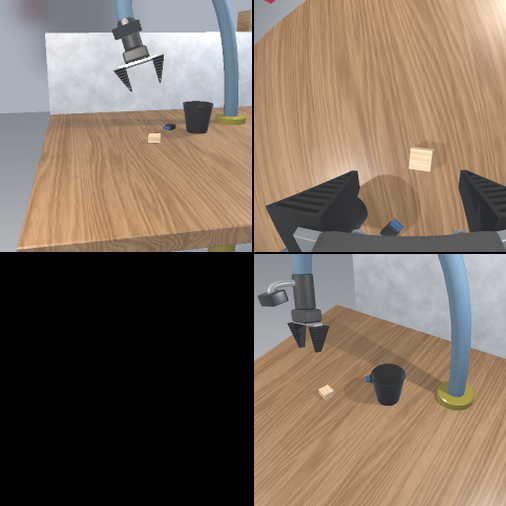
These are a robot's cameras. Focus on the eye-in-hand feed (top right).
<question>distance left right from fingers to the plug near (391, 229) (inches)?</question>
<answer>0.9 in to the left</answer>
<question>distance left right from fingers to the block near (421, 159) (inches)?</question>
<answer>0.6 in to the right</answer>
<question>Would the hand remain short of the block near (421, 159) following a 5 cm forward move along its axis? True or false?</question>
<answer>true</answer>
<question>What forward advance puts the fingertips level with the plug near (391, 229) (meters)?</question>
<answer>roughly 0.099 m</answer>
